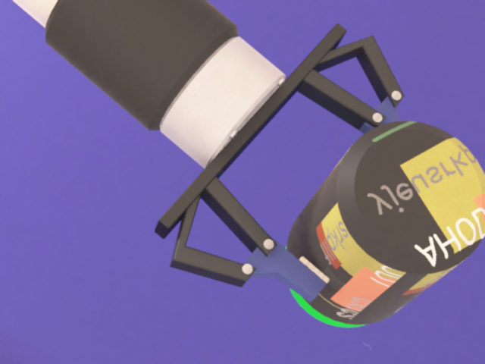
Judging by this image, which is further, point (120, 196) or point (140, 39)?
point (120, 196)

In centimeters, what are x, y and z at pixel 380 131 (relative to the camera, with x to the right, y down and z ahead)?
(5.7, -2.1, 55.4)

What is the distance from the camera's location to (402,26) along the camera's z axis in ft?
3.23

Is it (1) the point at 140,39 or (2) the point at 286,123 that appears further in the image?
(2) the point at 286,123

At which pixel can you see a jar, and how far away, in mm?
(389, 221), 539 mm

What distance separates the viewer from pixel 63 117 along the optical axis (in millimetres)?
975

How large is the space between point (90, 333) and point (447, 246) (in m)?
0.46

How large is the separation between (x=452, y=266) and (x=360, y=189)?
4.9cm

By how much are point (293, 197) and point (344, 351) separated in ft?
0.38

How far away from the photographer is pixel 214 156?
591mm

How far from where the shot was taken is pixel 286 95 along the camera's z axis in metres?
0.61

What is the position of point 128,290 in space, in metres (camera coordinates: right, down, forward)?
(-0.082, 0.078, 0.958)

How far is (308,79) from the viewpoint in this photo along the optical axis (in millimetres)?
612

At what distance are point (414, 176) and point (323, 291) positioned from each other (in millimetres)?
84

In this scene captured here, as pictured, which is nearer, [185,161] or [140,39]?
[140,39]

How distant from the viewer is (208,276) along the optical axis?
23.00 inches

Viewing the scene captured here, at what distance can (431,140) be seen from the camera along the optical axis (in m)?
0.55

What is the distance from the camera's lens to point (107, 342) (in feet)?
3.13
